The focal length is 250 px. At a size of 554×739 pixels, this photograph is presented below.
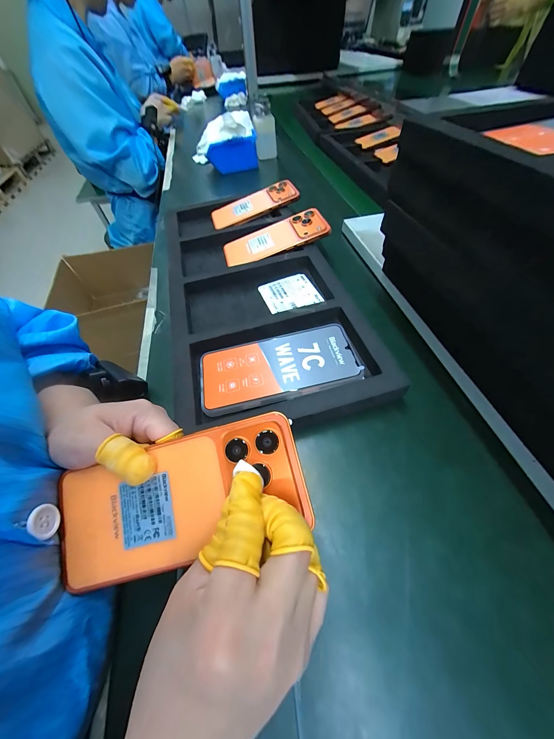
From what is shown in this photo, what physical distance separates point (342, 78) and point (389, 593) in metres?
1.90

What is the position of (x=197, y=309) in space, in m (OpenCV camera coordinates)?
(-0.111, -0.085, 0.353)

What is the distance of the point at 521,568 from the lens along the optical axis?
0.17 metres

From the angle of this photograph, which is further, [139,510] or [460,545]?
[460,545]

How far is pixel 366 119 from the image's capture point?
76.6 cm

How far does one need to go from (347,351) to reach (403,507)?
0.486 feet

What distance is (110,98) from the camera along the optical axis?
0.65 m

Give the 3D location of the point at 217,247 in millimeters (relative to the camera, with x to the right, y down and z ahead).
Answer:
(-100, -206, 427)

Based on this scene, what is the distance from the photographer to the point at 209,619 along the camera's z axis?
97 millimetres

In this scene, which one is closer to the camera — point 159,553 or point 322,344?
point 159,553

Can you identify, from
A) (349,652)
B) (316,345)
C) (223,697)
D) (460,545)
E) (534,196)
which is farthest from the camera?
(316,345)

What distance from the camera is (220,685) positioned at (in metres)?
0.09

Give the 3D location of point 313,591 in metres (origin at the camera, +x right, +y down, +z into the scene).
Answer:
(0.017, 0.106, 0.120)

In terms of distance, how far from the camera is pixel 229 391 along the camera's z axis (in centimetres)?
25.7

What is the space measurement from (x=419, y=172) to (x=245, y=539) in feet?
0.96

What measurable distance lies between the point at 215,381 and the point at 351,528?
0.18 meters

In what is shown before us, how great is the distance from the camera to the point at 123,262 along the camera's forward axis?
95.7 cm

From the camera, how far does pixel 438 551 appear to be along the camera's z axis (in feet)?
0.61

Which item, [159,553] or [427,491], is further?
[427,491]

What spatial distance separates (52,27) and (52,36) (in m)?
0.03

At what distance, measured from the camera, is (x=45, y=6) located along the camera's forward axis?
0.56 metres

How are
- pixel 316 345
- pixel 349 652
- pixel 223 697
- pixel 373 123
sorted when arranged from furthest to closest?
pixel 373 123 → pixel 316 345 → pixel 349 652 → pixel 223 697

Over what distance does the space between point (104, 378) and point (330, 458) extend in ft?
0.78
